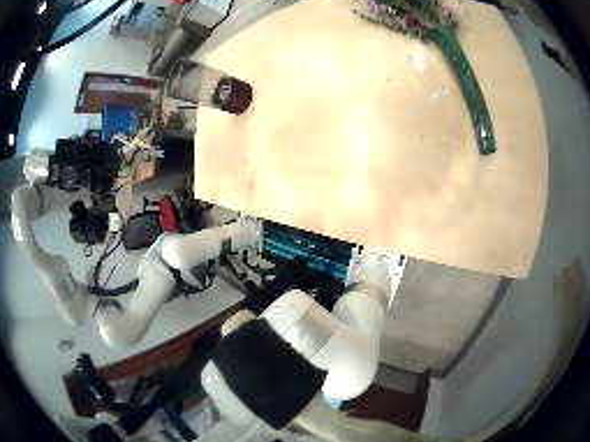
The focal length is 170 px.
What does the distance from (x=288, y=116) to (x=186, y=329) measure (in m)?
1.76

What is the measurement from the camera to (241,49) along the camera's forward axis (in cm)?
46.4

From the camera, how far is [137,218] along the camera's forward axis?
1.68m

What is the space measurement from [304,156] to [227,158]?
32.9 cm

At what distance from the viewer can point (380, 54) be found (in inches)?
10.24

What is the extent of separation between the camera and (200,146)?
0.70 metres

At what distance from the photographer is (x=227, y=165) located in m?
0.60

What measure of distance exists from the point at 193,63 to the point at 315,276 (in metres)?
0.71

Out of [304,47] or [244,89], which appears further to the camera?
[244,89]

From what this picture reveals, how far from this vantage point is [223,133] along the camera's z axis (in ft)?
1.93

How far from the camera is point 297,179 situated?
0.45m

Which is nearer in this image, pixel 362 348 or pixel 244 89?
pixel 362 348

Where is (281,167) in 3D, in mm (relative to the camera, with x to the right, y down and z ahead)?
(-38, -148, 473)

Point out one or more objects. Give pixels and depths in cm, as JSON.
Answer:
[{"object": "vase", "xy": [230, 93], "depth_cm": 41.5}]

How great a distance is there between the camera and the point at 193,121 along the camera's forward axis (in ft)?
6.35

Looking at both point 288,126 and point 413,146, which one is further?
point 288,126

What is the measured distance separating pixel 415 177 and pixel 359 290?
0.24m

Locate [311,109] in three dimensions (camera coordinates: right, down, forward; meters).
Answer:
(0.043, -0.278, 0.387)
